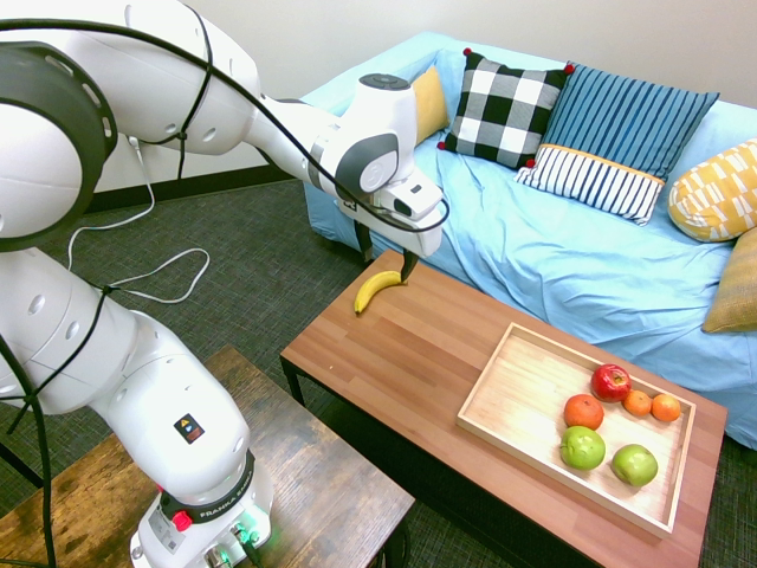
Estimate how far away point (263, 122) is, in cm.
41.2
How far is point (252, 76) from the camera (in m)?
0.40
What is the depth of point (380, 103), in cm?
61.0
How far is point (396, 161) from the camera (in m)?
0.63
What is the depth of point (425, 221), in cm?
72.2
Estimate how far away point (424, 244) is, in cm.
74.7
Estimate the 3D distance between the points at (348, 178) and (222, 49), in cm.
22.4
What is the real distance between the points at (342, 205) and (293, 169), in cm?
19.9
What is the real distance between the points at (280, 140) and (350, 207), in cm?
22.3
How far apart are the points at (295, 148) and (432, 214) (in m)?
0.23
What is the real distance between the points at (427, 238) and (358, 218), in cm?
15.0
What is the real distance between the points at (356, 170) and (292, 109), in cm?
14.5
